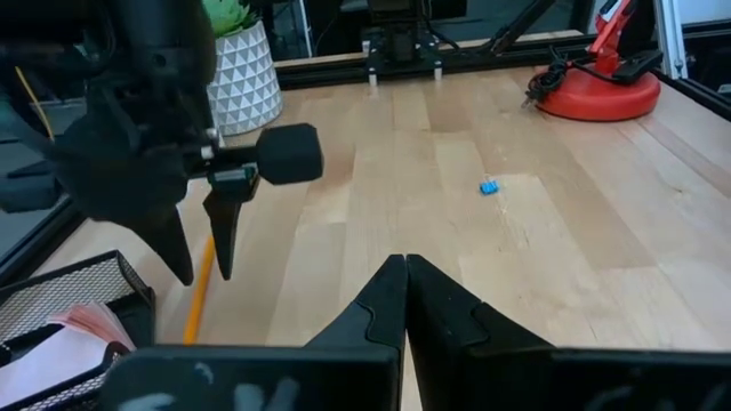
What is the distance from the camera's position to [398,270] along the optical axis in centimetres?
9.2

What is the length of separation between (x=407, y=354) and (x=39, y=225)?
15.08 inches

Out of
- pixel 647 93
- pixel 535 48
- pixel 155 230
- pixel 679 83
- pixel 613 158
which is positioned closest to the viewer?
pixel 155 230

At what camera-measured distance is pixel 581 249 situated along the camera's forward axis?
29.1 centimetres

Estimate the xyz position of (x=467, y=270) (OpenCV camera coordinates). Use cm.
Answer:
(7.7, 4.7, 28.8)

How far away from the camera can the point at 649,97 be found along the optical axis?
436 mm

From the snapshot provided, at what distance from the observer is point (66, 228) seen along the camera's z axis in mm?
379

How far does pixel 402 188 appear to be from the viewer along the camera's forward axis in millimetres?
382

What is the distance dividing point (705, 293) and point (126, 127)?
14.63 inches

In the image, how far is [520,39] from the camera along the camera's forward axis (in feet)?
2.162

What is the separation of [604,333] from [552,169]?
0.629 ft

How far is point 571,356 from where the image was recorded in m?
0.035

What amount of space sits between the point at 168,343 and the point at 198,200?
0.183 meters

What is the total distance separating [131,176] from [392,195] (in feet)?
0.762

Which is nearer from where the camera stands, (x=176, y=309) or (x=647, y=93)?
(x=176, y=309)

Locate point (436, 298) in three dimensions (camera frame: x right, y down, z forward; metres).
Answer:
(0.014, 0.019, 0.077)

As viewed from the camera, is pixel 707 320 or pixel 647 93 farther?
pixel 647 93

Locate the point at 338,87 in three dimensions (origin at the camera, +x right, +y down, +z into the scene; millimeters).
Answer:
(-52, -208, 632)

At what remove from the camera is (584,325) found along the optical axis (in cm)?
24.0

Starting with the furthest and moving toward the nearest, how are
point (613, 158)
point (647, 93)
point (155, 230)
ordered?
point (647, 93) > point (613, 158) > point (155, 230)

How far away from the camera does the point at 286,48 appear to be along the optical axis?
0.916 metres

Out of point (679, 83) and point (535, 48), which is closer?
point (679, 83)

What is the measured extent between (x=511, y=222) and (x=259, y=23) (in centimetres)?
41.3
